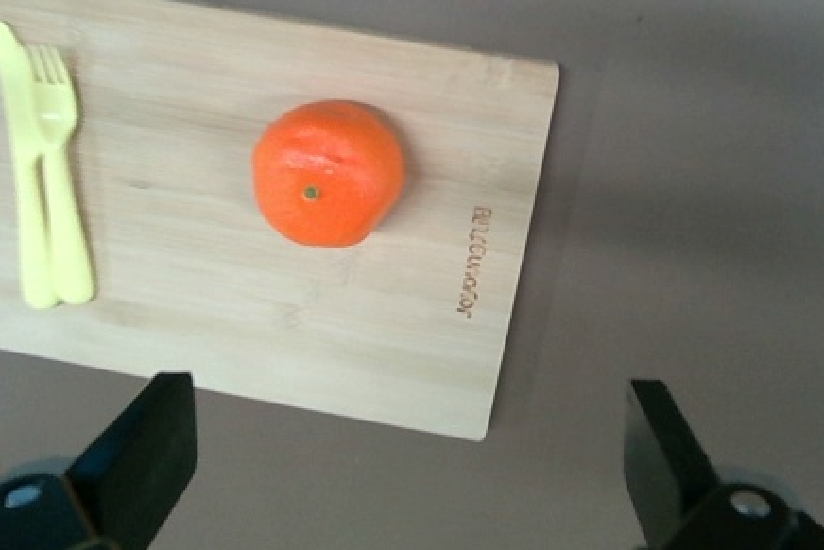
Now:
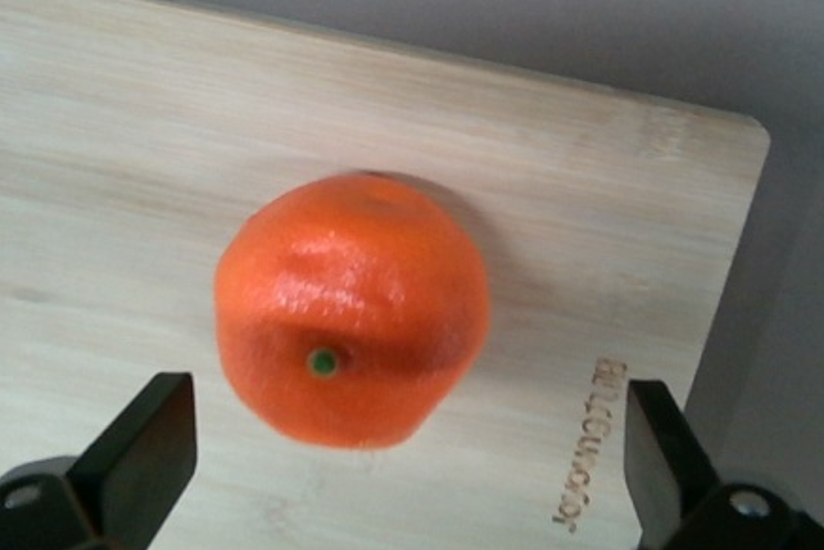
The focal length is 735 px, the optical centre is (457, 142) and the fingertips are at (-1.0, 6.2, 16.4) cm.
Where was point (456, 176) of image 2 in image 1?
[384, 101]
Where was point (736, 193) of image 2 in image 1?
[543, 105]
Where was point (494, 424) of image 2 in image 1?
[417, 250]
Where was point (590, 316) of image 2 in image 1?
[467, 181]
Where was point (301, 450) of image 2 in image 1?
[302, 260]
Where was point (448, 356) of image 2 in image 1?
[378, 191]
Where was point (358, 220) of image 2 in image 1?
[327, 121]
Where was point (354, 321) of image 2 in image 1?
[326, 171]
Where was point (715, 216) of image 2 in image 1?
[532, 118]
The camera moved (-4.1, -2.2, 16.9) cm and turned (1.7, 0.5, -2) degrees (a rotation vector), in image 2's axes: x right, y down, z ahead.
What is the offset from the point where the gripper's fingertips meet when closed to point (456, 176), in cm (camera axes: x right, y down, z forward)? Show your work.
Same point in image 1: (384, 101)
Lens distortion: small
With the camera's turn undone = (384, 101) rotated by (-1.7, -0.5, 2) degrees = (379, 120)
Disparity in x = 379 − 456 = -77 px
Pixels from centre = 379 − 457 = -78 px
Depth = (focal length × move right − pixels from centre × move ahead) / disparity = (735 × (-4.1) − (-78) × 16.9) / (-77) = (-3013.5 − (-1318.2)) / (-77) = -1695.3 / (-77) = 22.0 cm
Right of the camera = (x − centre x) × depth / focal length = (456 − 457) × 22.0 / 735 = 0.0 cm
Down from the camera = (y − centre y) × depth / focal length = (176 − 142) × 22.0 / 735 = 1.0 cm
Offset = (right, down, depth) − fingertips = (0.0, 1.0, 22.0) − (-1.0, 6.2, 16.4) = (1.0, -5.2, 5.6) cm
Between the fingers? no
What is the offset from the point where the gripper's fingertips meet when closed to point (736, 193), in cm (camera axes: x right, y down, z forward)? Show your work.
Same point in image 1: (543, 105)
Lens distortion: small
With the camera's turn undone = (543, 105) rotated by (-1.7, -0.5, 2) degrees = (537, 130)
Disparity in x = 537 − 736 = -199 px
Pixels from centre = 537 − 457 = 80 px
Depth = (focal length × move right − pixels from centre × move ahead) / disparity = (735 × (-4.1) − 80 × 16.9) / (-199) = (-3013.5 − 1352) / (-199) = -4365.5 / (-199) = 21.9 cm
Right of the camera = (x − centre x) × depth / focal length = (736 − 457) × 21.9 / 735 = 8.3 cm
Down from the camera = (y − centre y) × depth / focal length = (193 − 142) × 21.9 / 735 = 1.5 cm
Offset = (right, down, depth) − fingertips = (8.3, 1.5, 21.9) − (-1.0, 6.2, 16.4) = (9.3, -4.7, 5.5) cm
Between the fingers? no
